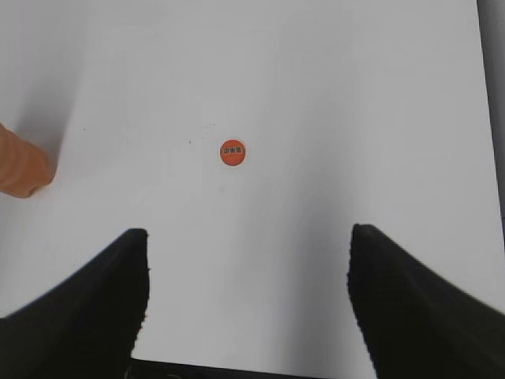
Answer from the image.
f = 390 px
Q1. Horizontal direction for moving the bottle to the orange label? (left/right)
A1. right

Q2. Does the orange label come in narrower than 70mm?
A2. yes

